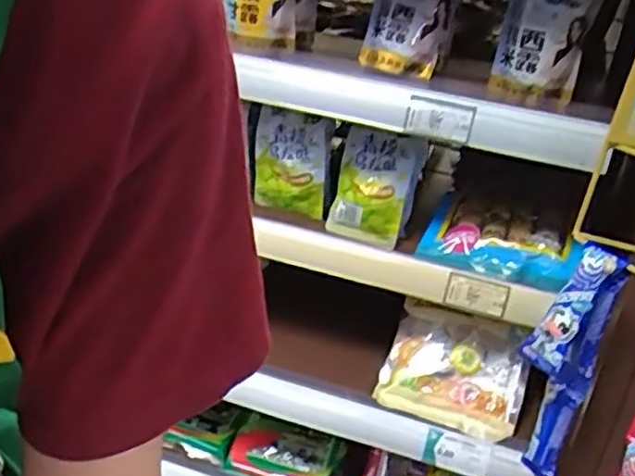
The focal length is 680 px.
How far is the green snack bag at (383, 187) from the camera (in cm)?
74.1
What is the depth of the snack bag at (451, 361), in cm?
77.6
